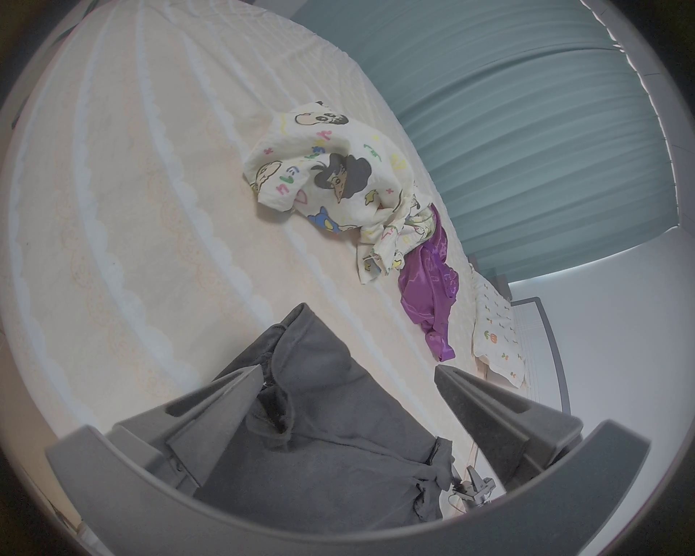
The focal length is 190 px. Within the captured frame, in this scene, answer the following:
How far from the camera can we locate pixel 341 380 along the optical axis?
17.7cm

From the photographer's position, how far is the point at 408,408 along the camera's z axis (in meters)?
0.264

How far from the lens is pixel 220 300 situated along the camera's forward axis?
5.00 inches

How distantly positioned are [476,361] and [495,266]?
112.8 cm

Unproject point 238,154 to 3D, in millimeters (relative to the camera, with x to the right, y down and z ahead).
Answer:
(-115, -131, 160)

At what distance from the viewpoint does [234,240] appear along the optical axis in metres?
0.145

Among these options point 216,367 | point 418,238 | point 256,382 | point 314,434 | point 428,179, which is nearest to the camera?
point 256,382

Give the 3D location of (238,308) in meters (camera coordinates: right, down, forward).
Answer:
(-0.086, 0.024, 0.136)

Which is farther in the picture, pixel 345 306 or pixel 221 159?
pixel 345 306

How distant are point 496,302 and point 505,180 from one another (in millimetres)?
905

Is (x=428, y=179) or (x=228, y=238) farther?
(x=428, y=179)

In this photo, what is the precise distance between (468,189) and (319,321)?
5.250 feet

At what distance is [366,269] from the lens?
0.852 feet

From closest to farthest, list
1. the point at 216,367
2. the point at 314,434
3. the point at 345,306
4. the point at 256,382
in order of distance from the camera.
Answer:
the point at 256,382 → the point at 216,367 → the point at 314,434 → the point at 345,306

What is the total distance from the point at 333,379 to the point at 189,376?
0.125 m

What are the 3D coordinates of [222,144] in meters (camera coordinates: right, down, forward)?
(-0.129, -0.140, 0.147)

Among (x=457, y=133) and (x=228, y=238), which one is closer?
(x=228, y=238)

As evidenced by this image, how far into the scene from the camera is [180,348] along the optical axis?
0.319 feet

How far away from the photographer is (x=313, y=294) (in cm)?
19.4

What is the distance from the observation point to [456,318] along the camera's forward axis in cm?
57.4

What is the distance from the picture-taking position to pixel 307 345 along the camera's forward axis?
15.8 centimetres

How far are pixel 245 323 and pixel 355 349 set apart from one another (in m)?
0.131

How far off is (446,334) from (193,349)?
0.460 metres
